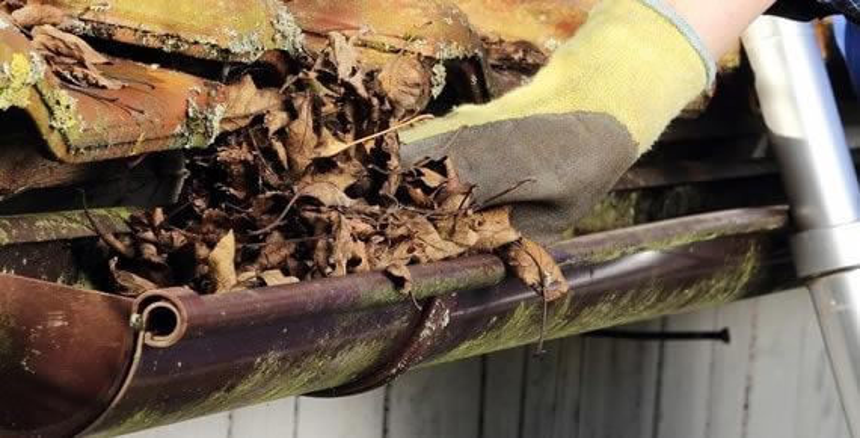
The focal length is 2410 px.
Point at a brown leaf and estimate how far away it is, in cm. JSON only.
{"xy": [71, 58], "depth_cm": 205.2}
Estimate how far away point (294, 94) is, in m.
2.208
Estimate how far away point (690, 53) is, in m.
2.478
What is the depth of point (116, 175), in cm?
225.0
